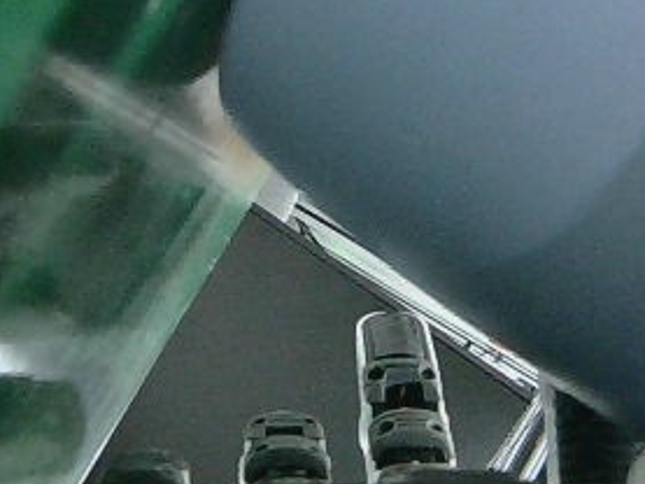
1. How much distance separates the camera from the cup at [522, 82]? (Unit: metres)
0.122
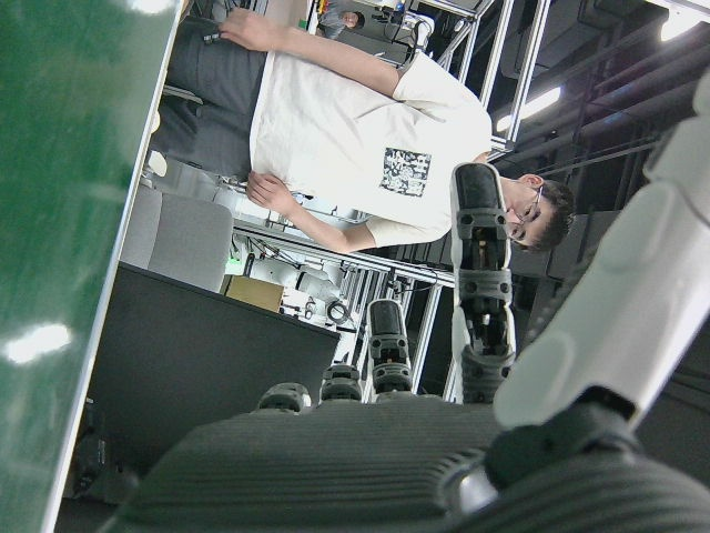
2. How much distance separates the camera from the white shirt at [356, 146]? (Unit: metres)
1.286
